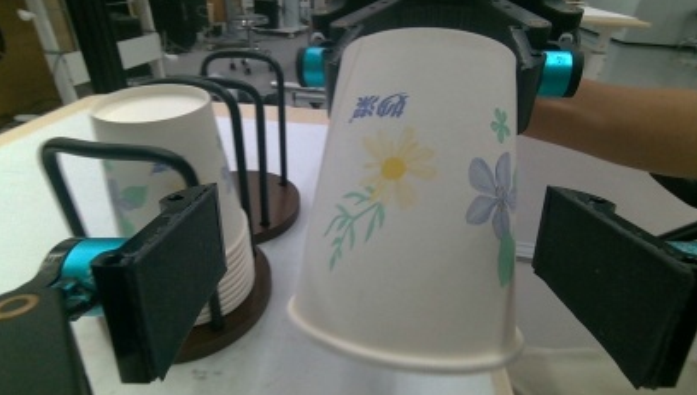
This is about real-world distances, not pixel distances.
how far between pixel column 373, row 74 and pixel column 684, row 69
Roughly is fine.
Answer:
I'd say 182 inches.
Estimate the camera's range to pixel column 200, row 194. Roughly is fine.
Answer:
Maybe 3 inches.
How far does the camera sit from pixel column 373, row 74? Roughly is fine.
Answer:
That's 4 inches.
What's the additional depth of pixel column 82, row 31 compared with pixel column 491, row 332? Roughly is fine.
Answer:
Roughly 42 inches.
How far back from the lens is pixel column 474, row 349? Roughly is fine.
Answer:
Depth: 3 inches.
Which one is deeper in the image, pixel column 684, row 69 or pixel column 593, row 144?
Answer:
My answer is pixel column 684, row 69.
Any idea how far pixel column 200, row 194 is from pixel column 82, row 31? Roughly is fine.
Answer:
About 57 inches, straight-line.
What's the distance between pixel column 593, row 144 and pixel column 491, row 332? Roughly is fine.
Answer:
Looks like 10 inches.
